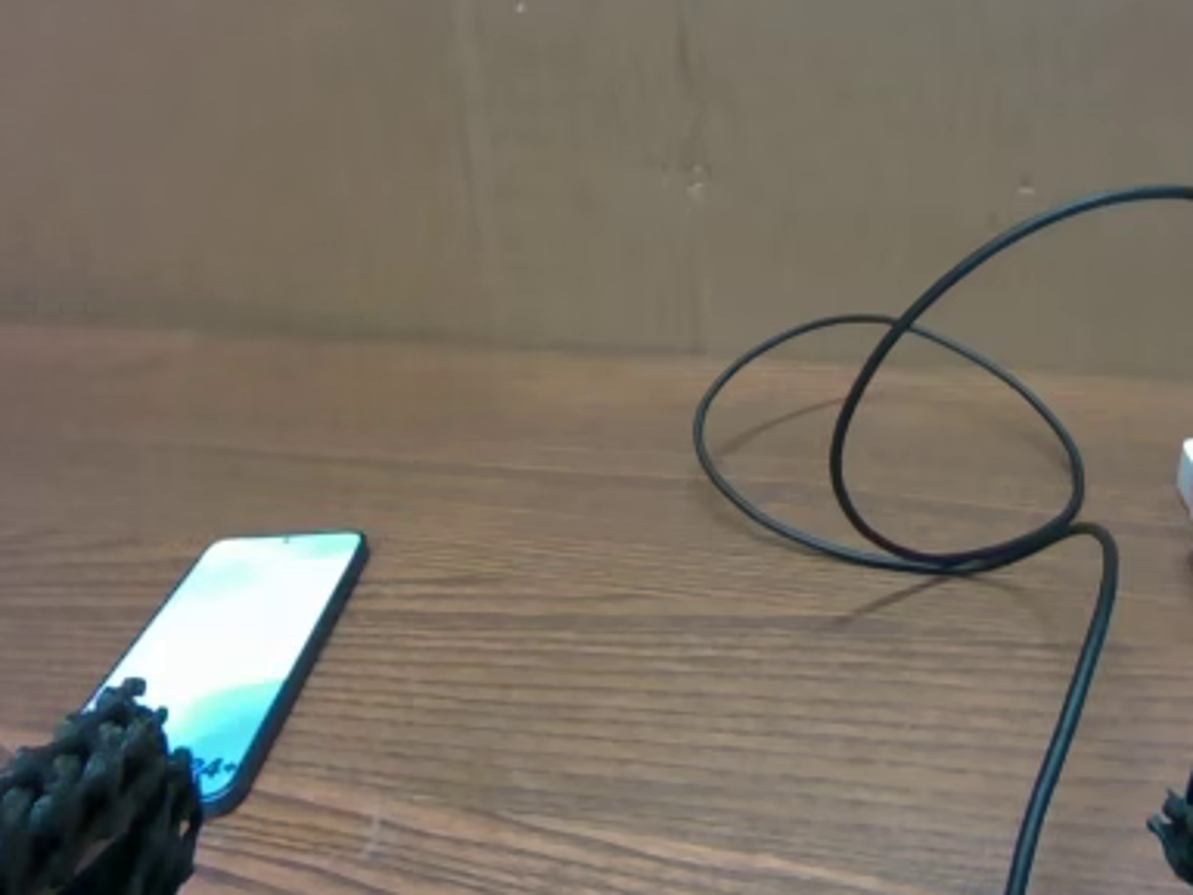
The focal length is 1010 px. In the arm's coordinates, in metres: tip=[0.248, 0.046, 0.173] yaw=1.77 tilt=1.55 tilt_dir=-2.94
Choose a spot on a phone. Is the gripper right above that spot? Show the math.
Phone: at (225, 651)
Spot straight below the gripper: below the image
Error right in the image ≈ -0.198 m
Error up in the image ≈ 0.237 m
Image right, in the arm's axes = (cos(yaw), sin(yaw)) = (cos(1.77), sin(1.77)) = (-0.198, 0.980)
Image up, in the arm's axes = (-sin(yaw), cos(yaw)) = (-0.980, -0.198)
Move = error right × image right + error up × image up = -0.198 × (-0.198, 0.980) + 0.237 × (-0.980, -0.198) = (-0.193, -0.241) m
New position = tip + move = (0.248, 0.046) + (-0.193, -0.241) = (0.055, -0.195) m
Length of the move = √((-0.193)² + (-0.241)²) = 0.309 m
Lined up (within 0.02 m)? 0.309 ≥ 0.02, so no
